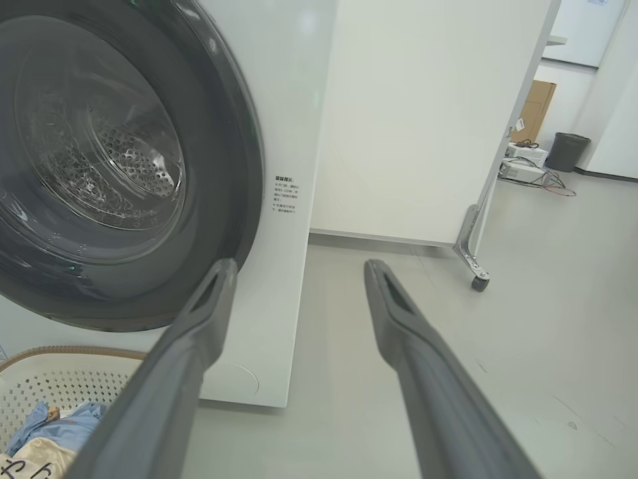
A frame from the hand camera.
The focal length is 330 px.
Q: Please tell me the depth of the spot at (x=308, y=189) as seen from the camera.
Options: 20.7 cm | 39.4 cm | 74.8 cm
A: 39.4 cm
Q: Let me check the distance from the spot at (x=531, y=320) to the spot at (x=391, y=418).
Options: 35.8 cm | 61.8 cm | 20.8 cm
A: 61.8 cm
Q: Tell me how far into the scene the spot at (x=55, y=378) sits, measured from the camera.
Options: 26.8 cm | 49.4 cm
A: 49.4 cm
